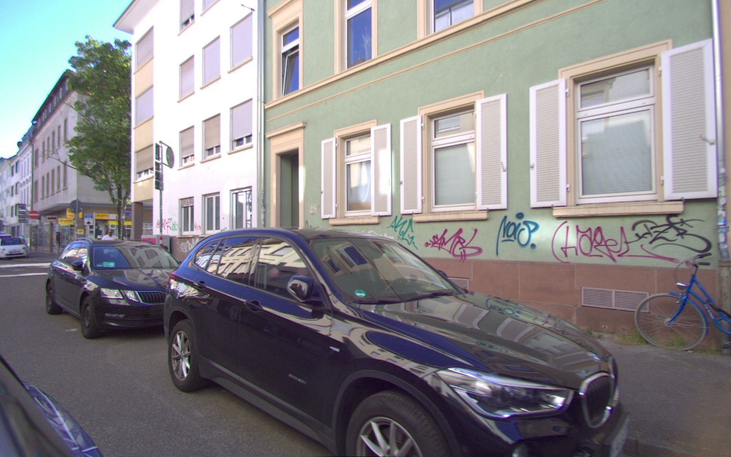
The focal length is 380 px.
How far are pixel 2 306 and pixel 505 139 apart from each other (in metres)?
10.5

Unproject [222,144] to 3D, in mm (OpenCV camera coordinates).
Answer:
(-4583, -2676, 12707)

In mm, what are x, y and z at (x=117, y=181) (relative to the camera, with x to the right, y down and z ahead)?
(-16661, -3041, 26079)

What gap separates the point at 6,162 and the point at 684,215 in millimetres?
74128

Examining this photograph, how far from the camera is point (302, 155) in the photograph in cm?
984

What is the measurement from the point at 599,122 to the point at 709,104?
128cm

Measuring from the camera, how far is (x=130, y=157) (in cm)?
2234

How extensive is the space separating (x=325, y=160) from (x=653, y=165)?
6.29 metres

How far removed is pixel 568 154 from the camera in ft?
18.4

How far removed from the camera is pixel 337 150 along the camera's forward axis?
8949 millimetres

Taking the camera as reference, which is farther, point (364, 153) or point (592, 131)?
point (364, 153)

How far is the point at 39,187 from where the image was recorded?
38161mm

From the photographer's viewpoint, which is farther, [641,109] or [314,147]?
[314,147]

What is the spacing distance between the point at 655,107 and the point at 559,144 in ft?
3.90

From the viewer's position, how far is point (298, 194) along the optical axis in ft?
37.9

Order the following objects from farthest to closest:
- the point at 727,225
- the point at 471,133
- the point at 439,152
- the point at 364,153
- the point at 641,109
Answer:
1. the point at 364,153
2. the point at 439,152
3. the point at 471,133
4. the point at 641,109
5. the point at 727,225

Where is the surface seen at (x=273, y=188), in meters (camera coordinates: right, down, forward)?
(-2.44, -1.07, 10.72)

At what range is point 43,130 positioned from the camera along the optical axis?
119ft

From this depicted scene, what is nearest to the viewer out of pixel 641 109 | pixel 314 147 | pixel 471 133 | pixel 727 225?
pixel 727 225

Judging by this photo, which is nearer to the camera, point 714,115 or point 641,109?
point 714,115

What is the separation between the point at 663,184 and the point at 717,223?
2.46 feet

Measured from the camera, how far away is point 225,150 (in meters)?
12.6

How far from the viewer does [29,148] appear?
140ft
